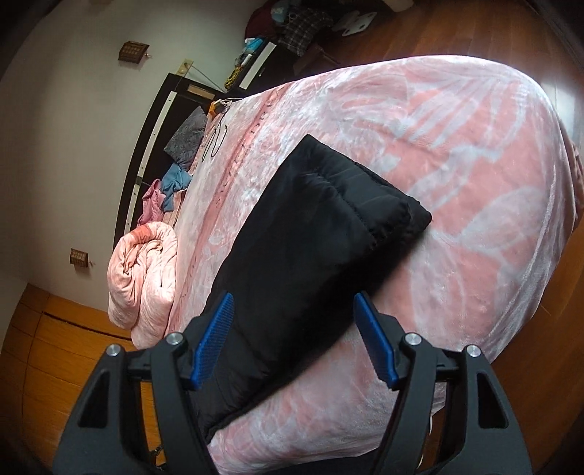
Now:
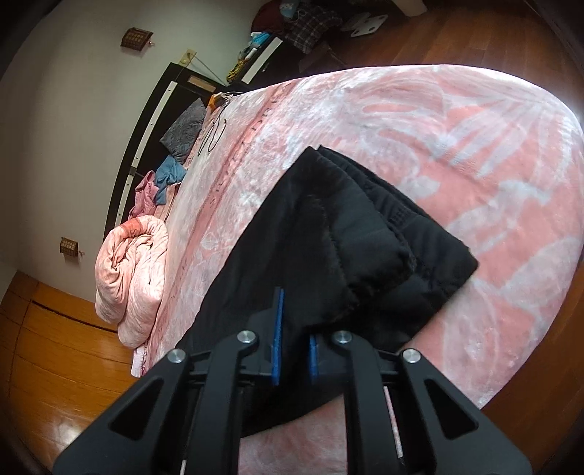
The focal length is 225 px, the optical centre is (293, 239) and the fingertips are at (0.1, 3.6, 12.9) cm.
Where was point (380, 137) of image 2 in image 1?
[355, 128]
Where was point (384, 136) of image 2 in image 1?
[358, 127]
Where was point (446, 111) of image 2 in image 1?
[409, 98]
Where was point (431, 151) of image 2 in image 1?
[394, 133]
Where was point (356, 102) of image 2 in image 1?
[337, 100]
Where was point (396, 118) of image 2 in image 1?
[368, 110]
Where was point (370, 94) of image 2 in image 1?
[348, 91]
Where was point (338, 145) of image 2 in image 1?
[322, 138]
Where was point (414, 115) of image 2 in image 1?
[382, 105]
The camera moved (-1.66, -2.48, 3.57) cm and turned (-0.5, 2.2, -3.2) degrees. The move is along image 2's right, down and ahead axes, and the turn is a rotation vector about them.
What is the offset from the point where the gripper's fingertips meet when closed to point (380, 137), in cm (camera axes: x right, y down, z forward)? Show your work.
Match in image 1: (355, 128)
Lens distortion: too large to triangulate
Depth ≈ 18.9 cm
Right of the camera ≈ 8.5 cm
Down from the camera ≈ -9.8 cm
From the fingertips = (right, down, depth) - fingertips = (8.5, -9.8, 18.9) - (0.1, 3.6, 12.9) = (8.4, -13.4, 6.0) cm
Between the fingers? no
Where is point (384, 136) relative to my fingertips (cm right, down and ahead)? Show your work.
Match in image 1: (358, 127)
Lens distortion: too large to triangulate
Depth ≈ 18.6 cm
Right of the camera ≈ 8.8 cm
Down from the camera ≈ -9.8 cm
From the fingertips = (right, down, depth) - fingertips = (8.8, -9.8, 18.6) - (0.1, 3.6, 12.9) = (8.7, -13.4, 5.7) cm
Between the fingers? no
